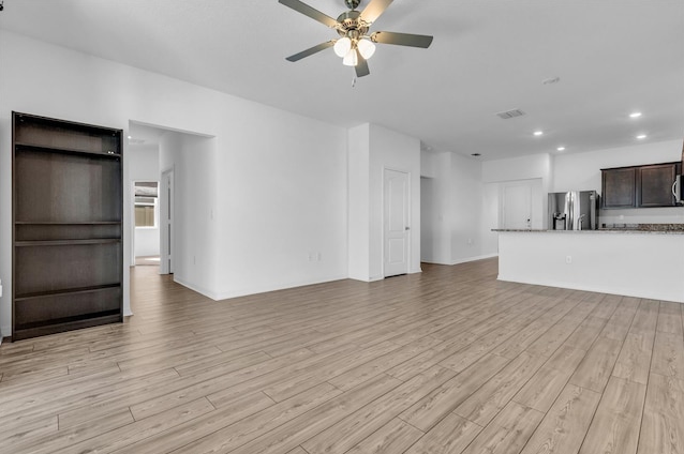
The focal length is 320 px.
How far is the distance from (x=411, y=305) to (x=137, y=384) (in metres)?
2.98

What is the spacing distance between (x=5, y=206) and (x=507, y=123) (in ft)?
22.5

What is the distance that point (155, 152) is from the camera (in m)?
8.18

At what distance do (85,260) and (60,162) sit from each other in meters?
1.04

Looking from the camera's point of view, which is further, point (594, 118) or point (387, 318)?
point (594, 118)

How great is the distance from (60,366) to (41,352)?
1.49 ft

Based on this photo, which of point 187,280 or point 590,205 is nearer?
point 187,280

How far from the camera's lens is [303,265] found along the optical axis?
5.37 meters

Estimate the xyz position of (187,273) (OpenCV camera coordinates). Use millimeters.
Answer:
(-2558, 770, 5281)

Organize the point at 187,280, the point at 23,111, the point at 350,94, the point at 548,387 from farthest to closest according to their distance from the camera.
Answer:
the point at 187,280 → the point at 350,94 → the point at 23,111 → the point at 548,387

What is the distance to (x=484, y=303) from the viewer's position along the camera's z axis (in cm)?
418

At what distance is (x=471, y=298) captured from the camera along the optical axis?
4481mm

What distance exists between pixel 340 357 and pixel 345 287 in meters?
2.69

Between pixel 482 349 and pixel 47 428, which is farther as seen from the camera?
pixel 482 349

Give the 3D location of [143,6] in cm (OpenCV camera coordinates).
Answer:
(-163, -180, 262)

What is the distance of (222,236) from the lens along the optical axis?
442 centimetres

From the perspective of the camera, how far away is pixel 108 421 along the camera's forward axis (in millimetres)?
1725

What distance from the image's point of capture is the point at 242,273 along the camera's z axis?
4.61 metres

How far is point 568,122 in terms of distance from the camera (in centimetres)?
556

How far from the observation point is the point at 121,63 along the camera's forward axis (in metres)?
3.59

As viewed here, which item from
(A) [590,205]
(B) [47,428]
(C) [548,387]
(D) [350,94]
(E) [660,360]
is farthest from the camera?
(A) [590,205]

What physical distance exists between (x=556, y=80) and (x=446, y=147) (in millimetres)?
3617

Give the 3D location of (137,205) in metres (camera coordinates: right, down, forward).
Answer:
(-5.97, -0.64, 9.34)
